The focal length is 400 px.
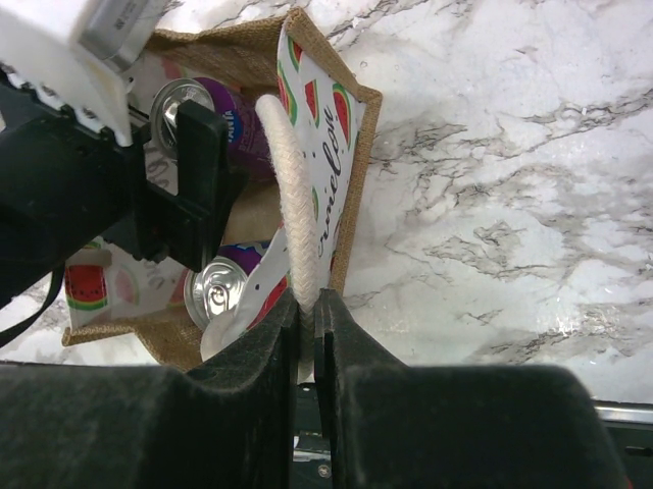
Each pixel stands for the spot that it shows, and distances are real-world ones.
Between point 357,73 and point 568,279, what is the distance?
231mm

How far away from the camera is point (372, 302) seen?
342 millimetres

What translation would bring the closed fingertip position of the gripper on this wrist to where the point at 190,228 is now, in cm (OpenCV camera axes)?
(-6.5, -2.7, 5.9)

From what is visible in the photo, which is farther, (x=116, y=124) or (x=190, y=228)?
(x=190, y=228)

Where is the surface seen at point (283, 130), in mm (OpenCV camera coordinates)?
(-15, -38, 132)

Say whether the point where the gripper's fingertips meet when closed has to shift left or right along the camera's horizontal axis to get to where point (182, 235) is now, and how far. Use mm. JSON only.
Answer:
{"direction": "left", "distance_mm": 72}

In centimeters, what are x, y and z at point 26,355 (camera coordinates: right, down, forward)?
(-39.1, 14.1, 51.3)

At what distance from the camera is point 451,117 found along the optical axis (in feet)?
1.021

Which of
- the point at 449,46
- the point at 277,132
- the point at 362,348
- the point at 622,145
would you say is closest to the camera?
the point at 362,348

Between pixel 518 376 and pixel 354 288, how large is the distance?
0.314 m

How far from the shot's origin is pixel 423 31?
0.315m

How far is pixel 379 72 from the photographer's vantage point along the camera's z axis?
1.083 feet

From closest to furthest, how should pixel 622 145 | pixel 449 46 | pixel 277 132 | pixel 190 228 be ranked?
pixel 277 132 < pixel 190 228 < pixel 622 145 < pixel 449 46

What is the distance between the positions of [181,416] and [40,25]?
0.138 m

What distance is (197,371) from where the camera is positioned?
0.075 metres

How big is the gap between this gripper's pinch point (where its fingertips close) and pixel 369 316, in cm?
20.3

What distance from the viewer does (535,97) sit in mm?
289

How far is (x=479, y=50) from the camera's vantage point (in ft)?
0.989

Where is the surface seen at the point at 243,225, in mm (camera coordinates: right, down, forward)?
(-80, -20, 379)

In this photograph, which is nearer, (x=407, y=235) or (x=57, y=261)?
(x=57, y=261)

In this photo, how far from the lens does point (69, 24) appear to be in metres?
0.117

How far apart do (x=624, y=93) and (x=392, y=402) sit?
330mm

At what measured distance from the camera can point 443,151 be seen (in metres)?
0.315

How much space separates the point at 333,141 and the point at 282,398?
19.7cm

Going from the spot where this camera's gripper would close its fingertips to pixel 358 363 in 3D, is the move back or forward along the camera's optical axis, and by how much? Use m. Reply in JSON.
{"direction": "back", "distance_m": 0.069}

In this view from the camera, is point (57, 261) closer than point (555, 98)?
Yes

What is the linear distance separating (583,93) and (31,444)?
34.3cm
